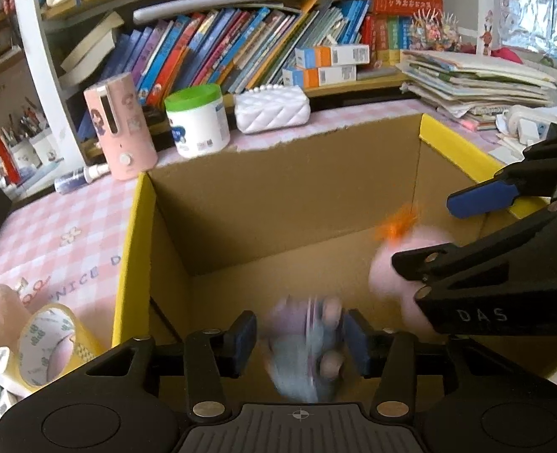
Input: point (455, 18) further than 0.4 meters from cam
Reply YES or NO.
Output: YES
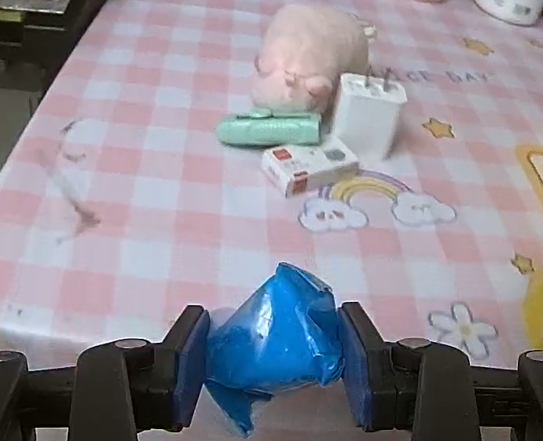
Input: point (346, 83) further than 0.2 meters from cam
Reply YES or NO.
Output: YES
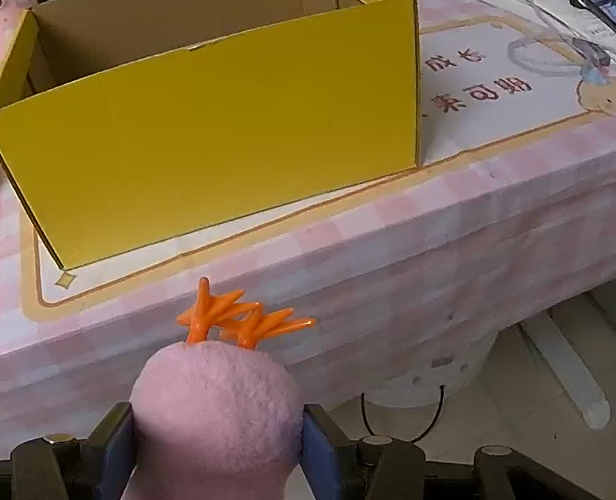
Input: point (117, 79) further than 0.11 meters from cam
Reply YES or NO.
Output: YES
